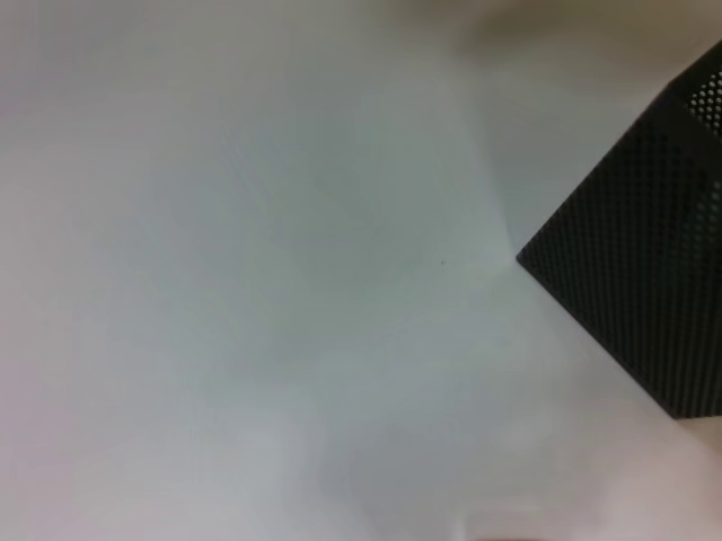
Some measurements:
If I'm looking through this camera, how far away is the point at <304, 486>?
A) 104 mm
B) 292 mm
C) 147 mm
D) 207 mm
D
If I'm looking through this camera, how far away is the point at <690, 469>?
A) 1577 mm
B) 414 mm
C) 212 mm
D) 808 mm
C
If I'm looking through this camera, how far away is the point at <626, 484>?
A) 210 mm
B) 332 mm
A
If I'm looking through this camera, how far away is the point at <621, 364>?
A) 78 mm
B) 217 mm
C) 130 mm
B
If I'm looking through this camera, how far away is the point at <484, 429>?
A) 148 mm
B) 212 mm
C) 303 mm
B
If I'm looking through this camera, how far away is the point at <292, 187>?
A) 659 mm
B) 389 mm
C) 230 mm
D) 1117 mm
C
